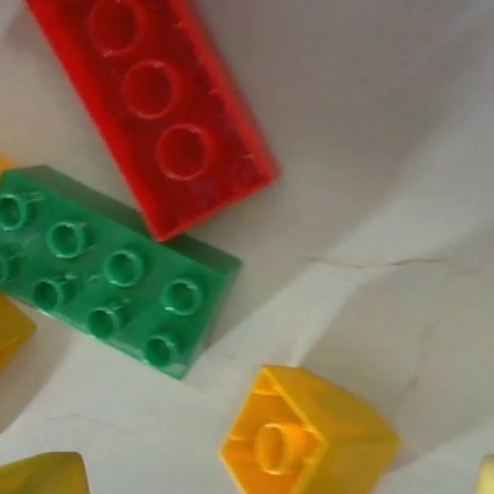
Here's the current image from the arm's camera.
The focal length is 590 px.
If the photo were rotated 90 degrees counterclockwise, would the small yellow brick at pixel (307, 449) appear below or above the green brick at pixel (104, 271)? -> above
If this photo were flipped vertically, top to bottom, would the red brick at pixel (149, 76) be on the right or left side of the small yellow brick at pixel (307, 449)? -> left
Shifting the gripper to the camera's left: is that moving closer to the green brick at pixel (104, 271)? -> yes
